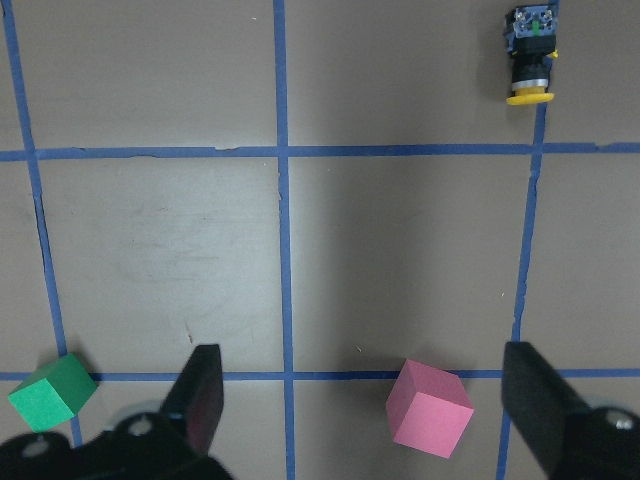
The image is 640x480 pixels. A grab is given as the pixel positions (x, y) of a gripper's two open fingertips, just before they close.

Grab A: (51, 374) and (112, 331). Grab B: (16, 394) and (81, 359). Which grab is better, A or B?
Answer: B

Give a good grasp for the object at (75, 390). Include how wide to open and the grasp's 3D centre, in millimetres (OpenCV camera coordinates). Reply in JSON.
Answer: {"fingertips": [[44, 353], [87, 413]], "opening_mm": 77, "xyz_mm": [-266, 148, 474]}

